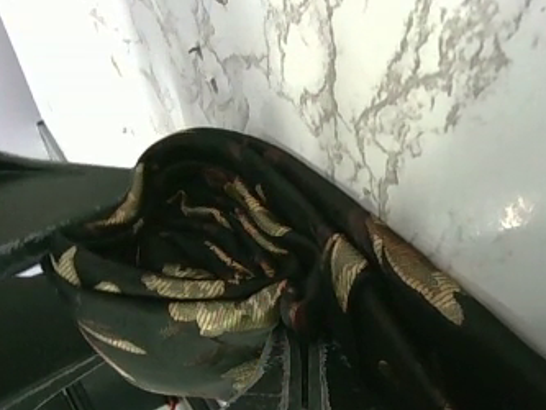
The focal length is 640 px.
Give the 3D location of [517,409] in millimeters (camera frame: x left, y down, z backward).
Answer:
(-36, 30, -91)

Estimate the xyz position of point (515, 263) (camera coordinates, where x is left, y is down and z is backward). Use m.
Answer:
(-0.034, 0.008, -0.087)

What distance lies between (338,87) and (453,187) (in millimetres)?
30

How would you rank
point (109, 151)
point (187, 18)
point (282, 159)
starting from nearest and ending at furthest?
point (282, 159) → point (187, 18) → point (109, 151)

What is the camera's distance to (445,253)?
10.2 centimetres

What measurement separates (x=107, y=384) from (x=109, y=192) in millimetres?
367

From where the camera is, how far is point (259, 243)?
0.146 m

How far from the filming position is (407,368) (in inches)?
4.20

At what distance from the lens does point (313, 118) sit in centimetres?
12.4

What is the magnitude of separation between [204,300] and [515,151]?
0.252ft

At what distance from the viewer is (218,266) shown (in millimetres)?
151

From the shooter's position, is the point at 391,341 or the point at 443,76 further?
the point at 391,341

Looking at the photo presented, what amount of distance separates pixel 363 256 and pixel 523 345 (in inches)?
1.39

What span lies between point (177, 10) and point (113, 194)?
0.050 metres

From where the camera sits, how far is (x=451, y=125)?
0.288ft

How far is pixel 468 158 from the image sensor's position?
8.7cm

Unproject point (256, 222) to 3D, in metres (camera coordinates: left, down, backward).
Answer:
(0.004, 0.004, -0.148)

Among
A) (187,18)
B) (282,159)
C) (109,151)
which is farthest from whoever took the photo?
(109,151)

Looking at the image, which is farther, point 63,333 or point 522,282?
point 63,333

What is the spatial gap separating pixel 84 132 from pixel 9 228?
26.6cm

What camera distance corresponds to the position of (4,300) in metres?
0.194

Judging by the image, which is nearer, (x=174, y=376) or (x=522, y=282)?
(x=522, y=282)

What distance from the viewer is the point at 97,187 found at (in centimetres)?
16.4
